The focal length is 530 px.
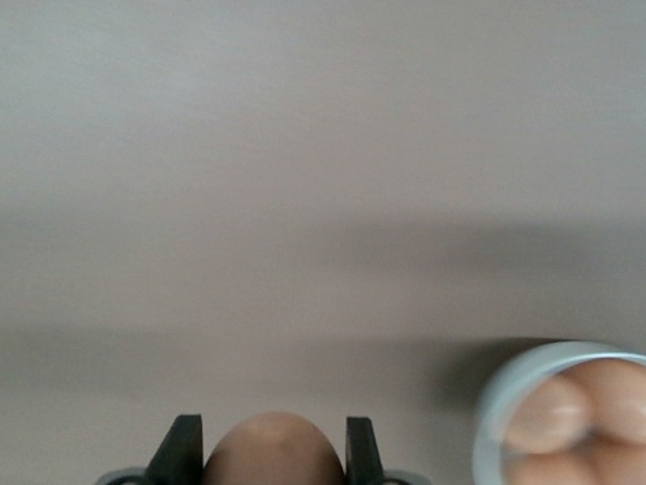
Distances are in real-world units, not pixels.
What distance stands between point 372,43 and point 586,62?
0.380 ft

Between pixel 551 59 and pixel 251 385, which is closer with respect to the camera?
pixel 551 59

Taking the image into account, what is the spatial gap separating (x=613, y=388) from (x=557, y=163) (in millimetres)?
125

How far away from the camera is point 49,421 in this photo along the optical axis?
337mm

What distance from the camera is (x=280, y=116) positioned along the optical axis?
0.298 metres

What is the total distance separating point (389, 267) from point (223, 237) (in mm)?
100

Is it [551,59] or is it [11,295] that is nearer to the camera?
[551,59]

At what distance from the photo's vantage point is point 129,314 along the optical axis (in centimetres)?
32.2

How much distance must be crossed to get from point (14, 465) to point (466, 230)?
33.1cm

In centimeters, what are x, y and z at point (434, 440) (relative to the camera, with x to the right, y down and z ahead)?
(7.0, 12.5, 33.1)

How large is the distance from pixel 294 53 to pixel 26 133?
0.162 meters

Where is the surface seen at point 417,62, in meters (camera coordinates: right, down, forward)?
(0.051, -0.098, 0.290)

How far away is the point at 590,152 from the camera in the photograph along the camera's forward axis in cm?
29.7

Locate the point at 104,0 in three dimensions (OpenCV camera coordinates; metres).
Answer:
(-0.120, -0.133, 0.289)

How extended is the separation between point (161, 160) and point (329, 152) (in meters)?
0.097

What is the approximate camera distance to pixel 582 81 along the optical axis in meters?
0.290

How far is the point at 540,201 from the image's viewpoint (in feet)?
0.992

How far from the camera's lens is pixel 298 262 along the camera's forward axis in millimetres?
313

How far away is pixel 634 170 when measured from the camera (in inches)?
11.72

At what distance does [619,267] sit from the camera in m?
0.308
